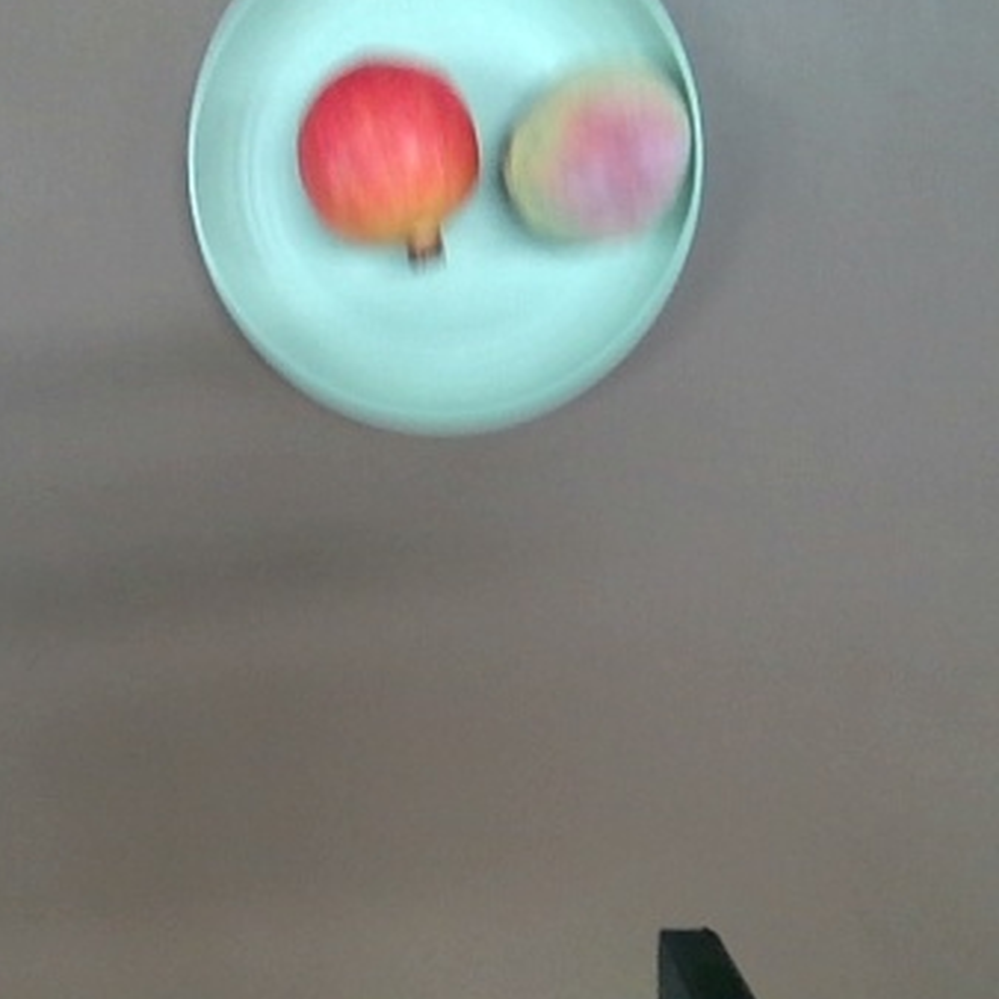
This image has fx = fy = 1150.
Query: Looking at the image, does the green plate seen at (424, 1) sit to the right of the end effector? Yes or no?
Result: yes
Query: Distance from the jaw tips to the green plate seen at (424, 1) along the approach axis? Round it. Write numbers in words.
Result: thirty-six centimetres
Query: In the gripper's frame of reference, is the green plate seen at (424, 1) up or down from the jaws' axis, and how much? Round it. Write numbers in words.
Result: twenty-five centimetres up
